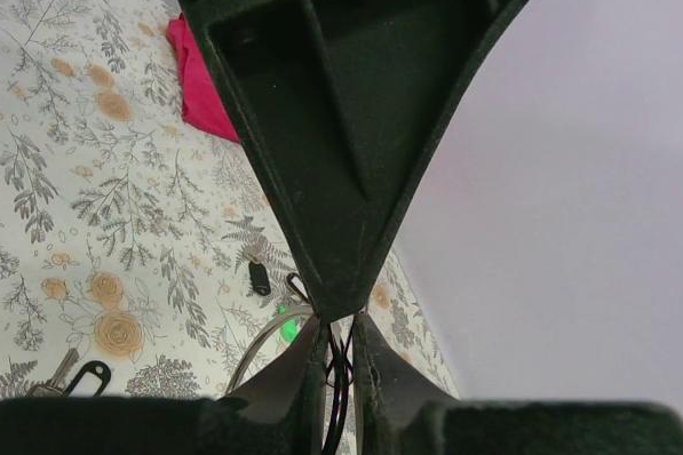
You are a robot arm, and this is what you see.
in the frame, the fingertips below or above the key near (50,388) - Above.
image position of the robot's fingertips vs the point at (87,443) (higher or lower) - Higher.
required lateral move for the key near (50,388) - Left.
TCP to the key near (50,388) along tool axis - 4.8 cm.
